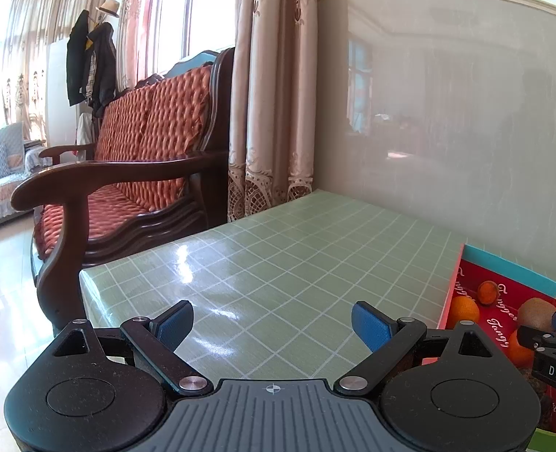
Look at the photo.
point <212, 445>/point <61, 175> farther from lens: Point <61, 175>
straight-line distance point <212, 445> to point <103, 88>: 2121 mm
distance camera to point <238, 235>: 392 mm
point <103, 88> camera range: 1455 mm
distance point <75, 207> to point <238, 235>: 382 mm
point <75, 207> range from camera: 463 mm
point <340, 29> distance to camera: 526 mm
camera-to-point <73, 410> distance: 37 mm
